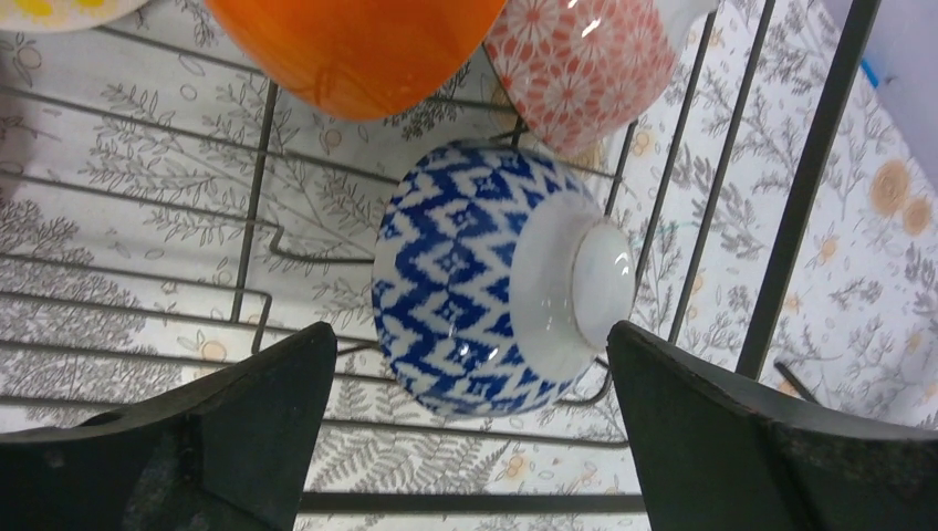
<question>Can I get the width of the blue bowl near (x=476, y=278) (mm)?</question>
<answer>~96 mm.</answer>
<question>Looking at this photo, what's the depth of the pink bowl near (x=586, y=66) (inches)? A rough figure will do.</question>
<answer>~6 in.</answer>
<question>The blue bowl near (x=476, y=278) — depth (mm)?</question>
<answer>~147 mm.</answer>
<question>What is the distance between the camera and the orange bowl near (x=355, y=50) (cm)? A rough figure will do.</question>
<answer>~14 cm.</answer>
